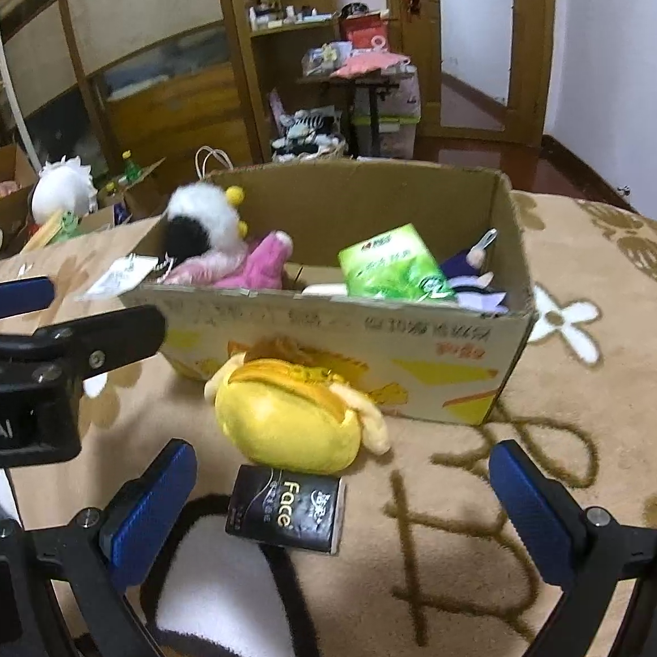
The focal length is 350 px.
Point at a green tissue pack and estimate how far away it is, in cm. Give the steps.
Pixel: (390, 264)
Edges: (345, 284), (435, 260)
Size in the image = sqrt((435 - 345)^2 + (284 - 260)^2) = 93 px
Physical size ≈ 5.3 cm
Depth = focal length * physical size / size in the image = 350 * 5.3 / 93 = 19.9 cm
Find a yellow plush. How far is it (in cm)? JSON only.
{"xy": [288, 414], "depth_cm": 17.2}
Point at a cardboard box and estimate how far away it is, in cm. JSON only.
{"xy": [345, 329], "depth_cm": 16.3}
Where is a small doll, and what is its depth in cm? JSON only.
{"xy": [475, 273], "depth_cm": 21.1}
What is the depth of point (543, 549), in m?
0.07
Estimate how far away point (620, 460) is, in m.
0.17
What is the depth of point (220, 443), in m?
0.23
